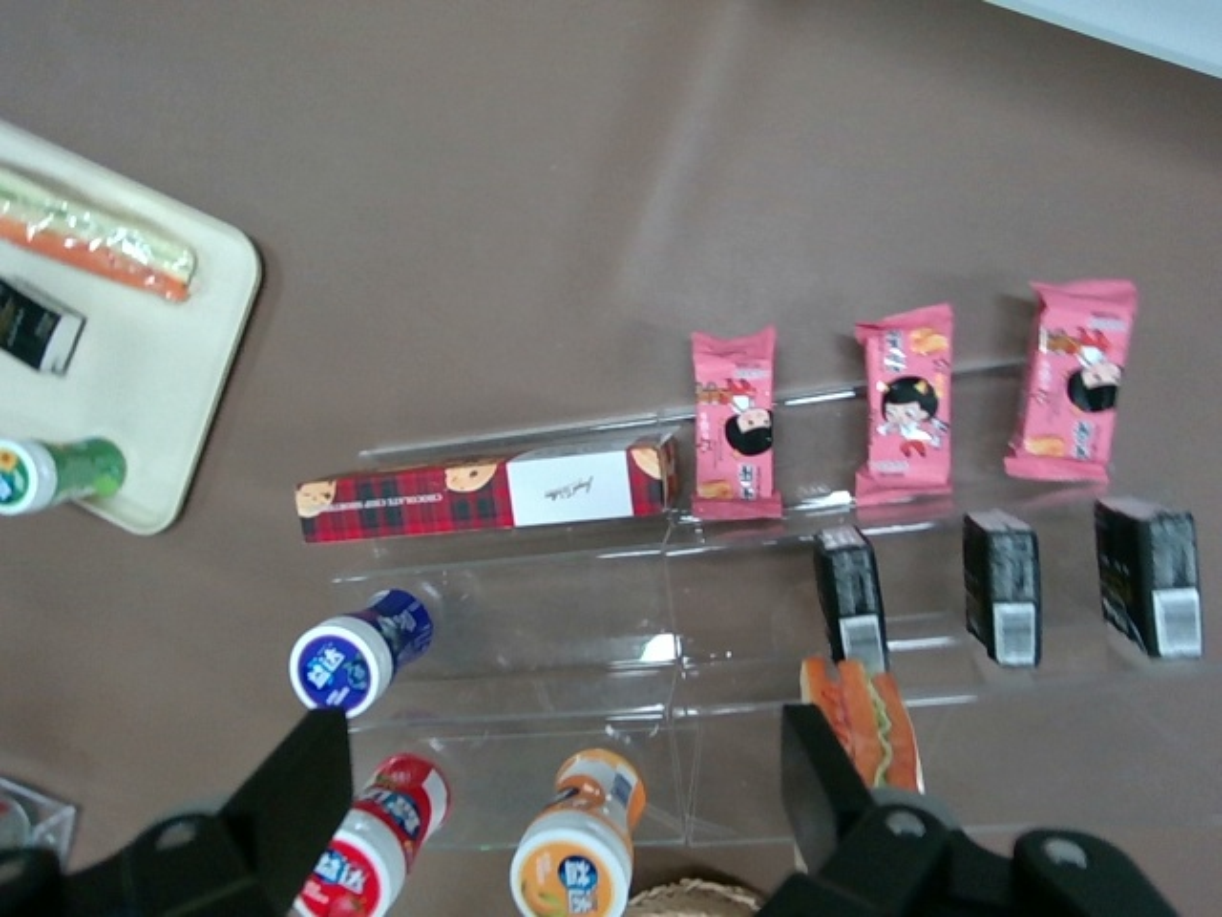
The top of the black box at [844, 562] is 14.6 centimeters above the tabletop.
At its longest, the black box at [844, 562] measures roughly 7.3 centimeters.
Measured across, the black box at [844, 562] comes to 3.0 centimeters.
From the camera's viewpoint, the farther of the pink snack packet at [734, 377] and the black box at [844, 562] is the pink snack packet.
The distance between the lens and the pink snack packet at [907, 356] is 44.5 centimeters.
